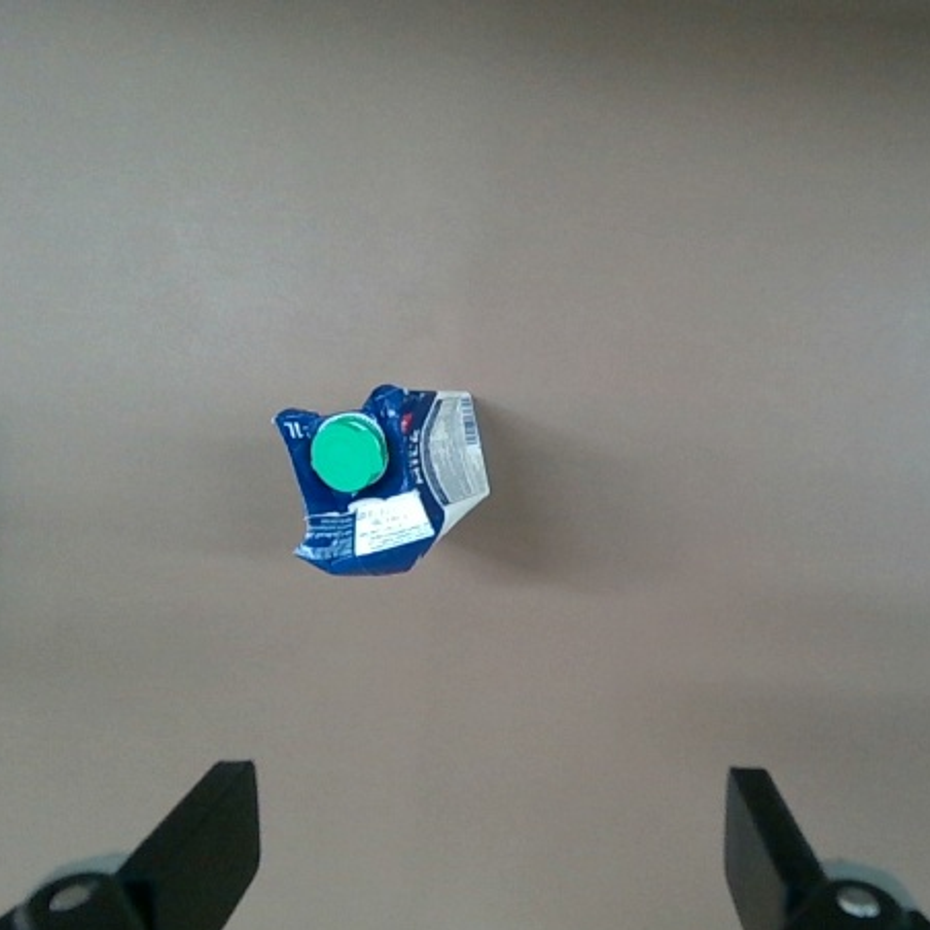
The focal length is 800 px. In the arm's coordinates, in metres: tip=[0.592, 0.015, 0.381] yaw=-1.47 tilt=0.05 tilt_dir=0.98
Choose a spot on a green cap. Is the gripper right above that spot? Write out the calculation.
Green cap: at (348, 447)
Spot straight below the gripper: (554, 538)
Gap right in the image ≈ -0.082 m
Gap up in the image ≈ 0.067 m
Image right, in the arm's axes = (cos(yaw), sin(yaw)) = (cos(-1.47), sin(-1.47)) = (0.101, -0.995)
Image up, in the arm's axes = (-sin(yaw), cos(yaw)) = (0.995, 0.101)
Move = gap right * image right + gap up * image up = -0.082 * (0.101, -0.995) + 0.067 * (0.995, 0.101) = (0.058, 0.088) m
New position = tip + move = (0.592, 0.015) + (0.058, 0.088) = (0.650, 0.103) m
Distance to move = sqrt(0.058^2 + 0.088^2) = 0.105 m
Lined up (within 0.02 m)? 0.105 >= 0.02, so no
